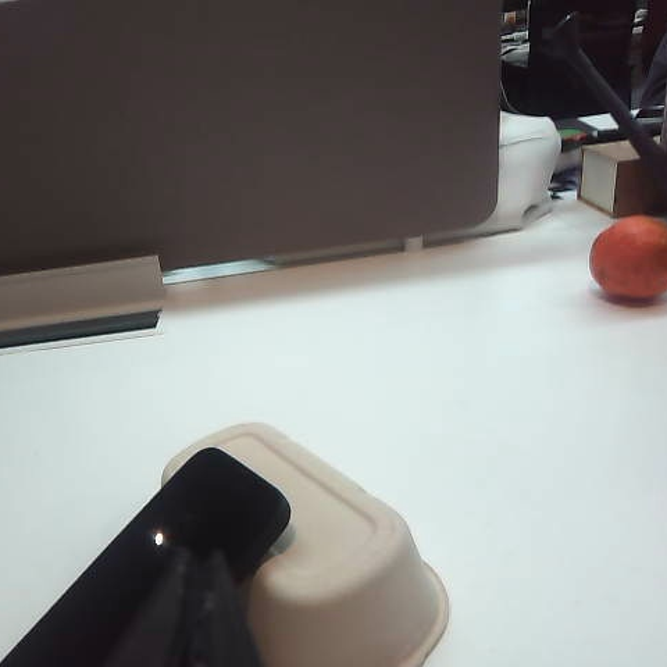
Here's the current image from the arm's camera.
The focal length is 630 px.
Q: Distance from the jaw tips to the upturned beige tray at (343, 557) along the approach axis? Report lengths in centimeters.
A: Something like 14.2 centimeters.
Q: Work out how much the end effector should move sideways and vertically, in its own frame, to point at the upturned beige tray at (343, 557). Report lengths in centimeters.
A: The gripper should go 4.6 centimeters to the right and 17.1 centimeters down.
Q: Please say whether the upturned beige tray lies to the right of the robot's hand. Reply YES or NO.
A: YES.
